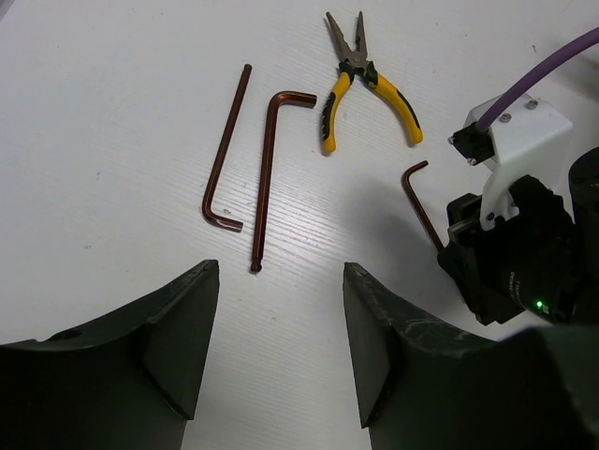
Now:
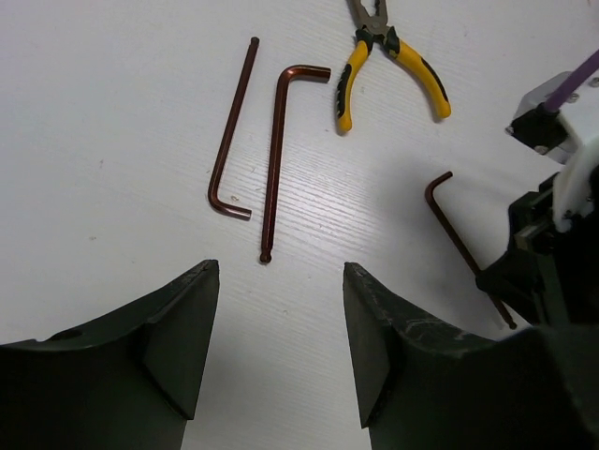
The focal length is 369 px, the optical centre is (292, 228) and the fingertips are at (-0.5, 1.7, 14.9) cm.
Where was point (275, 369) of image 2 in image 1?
[264, 374]
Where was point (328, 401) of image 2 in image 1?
[313, 405]
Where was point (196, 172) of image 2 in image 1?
[190, 186]
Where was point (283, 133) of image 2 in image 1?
[273, 152]
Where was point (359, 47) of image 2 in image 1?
[342, 77]
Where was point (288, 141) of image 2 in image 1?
[278, 159]
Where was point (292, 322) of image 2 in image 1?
[280, 328]
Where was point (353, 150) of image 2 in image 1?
[336, 169]
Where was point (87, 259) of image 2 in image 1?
[81, 268]
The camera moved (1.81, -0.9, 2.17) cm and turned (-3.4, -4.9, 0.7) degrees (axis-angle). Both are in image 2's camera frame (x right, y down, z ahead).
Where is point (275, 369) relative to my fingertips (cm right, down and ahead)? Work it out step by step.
In image 1: (264, 374)
Lens distortion: small
Corrected for the turn = (264, 374) rotated by (3.4, 4.9, -0.7) degrees = (297, 349)
Parallax in x = 297 - 275 = 22 px
Pixels from centre = 297 - 292 = 5 px
Depth = (focal length * move right - pixels from centre * move ahead) / parallax = (369 * 1.81 - 5 * 2.17) / 22 = (667.89 - 10.85) / 22 = 657.04 / 22 = 29.9 cm
Right of the camera = (x - centre x) * depth / focal length = (275 - 292) * 29.9 / 369 = -1.4 cm
Down from the camera = (y - centre y) * depth / focal length = (369 - 228) * 29.9 / 369 = 11.4 cm
Offset = (right, down, depth) - fingertips = (-1.4, 11.4, 29.9) - (-0.5, 1.7, 14.9) = (-0.9, 9.7, 15.0) cm
Between the fingers? no
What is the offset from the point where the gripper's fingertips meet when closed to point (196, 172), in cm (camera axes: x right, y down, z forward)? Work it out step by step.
In image 1: (190, 186)
Lens distortion: small
Corrected for the turn = (190, 186) rotated by (3.4, 4.9, -0.7) degrees = (222, 166)
Parallax in x = 222 - 196 = 26 px
Pixels from centre = 222 - 292 = -70 px
Depth = (focal length * move right - pixels from centre * move ahead) / parallax = (369 * 1.81 - (-70) * 2.17) / 26 = (667.89 - (-151.9)) / 26 = 819.79 / 26 = 31.5 cm
Right of the camera = (x - centre x) * depth / focal length = (196 - 292) * 31.5 / 369 = -8.2 cm
Down from the camera = (y - centre y) * depth / focal length = (172 - 228) * 31.5 / 369 = -4.8 cm
Offset = (right, down, depth) - fingertips = (-8.2, -4.8, 31.5) - (-0.5, 1.7, 14.9) = (-7.7, -6.5, 16.6) cm
Between the fingers? no
